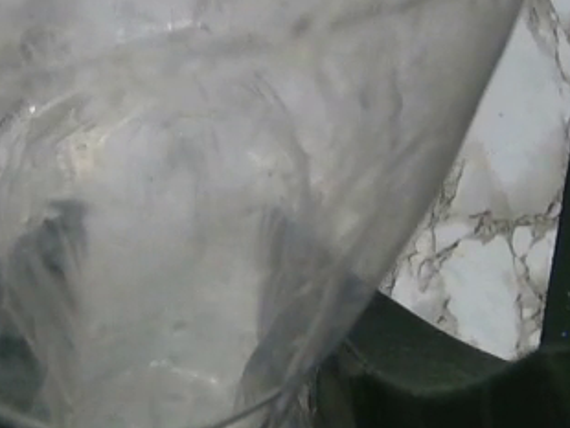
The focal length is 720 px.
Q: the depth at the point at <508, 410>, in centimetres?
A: 4 cm.
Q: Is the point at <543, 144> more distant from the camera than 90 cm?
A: No.
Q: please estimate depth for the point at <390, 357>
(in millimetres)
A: 79 mm.
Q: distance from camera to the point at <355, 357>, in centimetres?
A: 8 cm.
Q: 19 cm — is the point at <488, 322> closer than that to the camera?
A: No.
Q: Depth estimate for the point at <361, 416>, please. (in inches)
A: 3 in.
